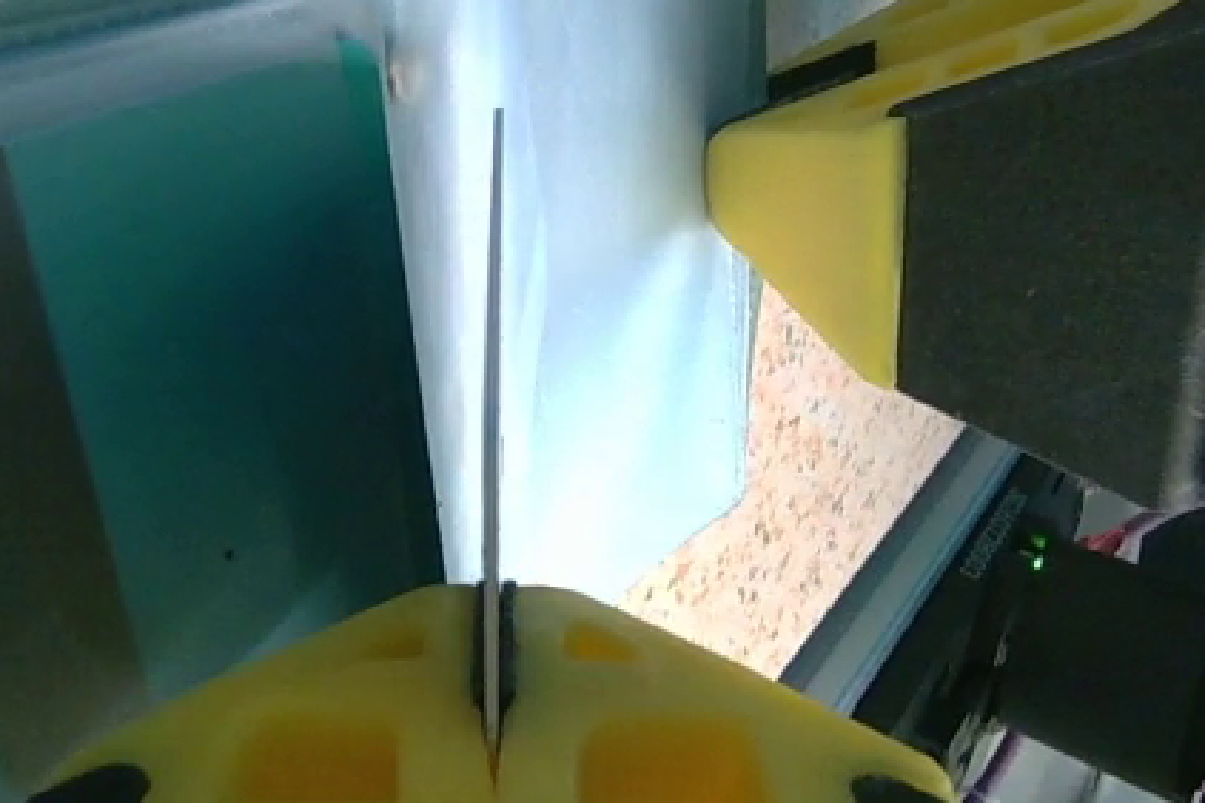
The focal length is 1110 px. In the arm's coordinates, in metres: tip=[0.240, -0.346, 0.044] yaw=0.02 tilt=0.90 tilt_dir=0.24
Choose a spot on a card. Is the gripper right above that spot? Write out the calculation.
Card: pixel (497, 360)
Spot straight below the gripper: (309, 552)
Error right in the image ≈ 0.023 m
Error up in the image ≈ 0.014 m
Image right, in the arm's axes = (cos(yaw), sin(yaw)) = (cos(0.02), sin(0.02)) = (1.000, 0.020)
Image up, in the arm's axes = (-sin(yaw), cos(yaw)) = (-0.020, 1.000)
Move = error right × image right + error up × image up = 0.023 × (1.000, 0.020) + 0.014 × (-0.020, 1.000) = (0.023, 0.014) m
Target = tip + move = (0.240, -0.346) + (0.023, 0.014) = (0.263, -0.332) m
Length of the move = √(0.023² + 0.014²) = 0.027 m
Lined up (within 0.02 m)? 0.027 ≥ 0.02, so no
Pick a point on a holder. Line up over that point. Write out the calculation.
Holder: pixel (599, 160)
Spot straight below the gripper: (309, 552)
Error right in the image ≈ 0.048 m
Error up in the image ≈ 0.031 m
Image right, in the arm's axes = (cos(yaw), sin(yaw)) = (cos(0.02), sin(0.02)) = (1.000, 0.020)
Image up, in the arm's axes = (-sin(yaw), cos(yaw)) = (-0.020, 1.000)
Move = error right × image right + error up × image up = 0.048 × (1.000, 0.020) + 0.031 × (-0.020, 1.000) = (0.047, 0.032) m
Target = tip + move = (0.240, -0.346) + (0.047, 0.032) = (0.287, -0.314) m
Length of the move = √(0.047² + 0.032²) = 0.057 m
Already lined up (within 0.02 m)? 0.057 ≥ 0.02, so no
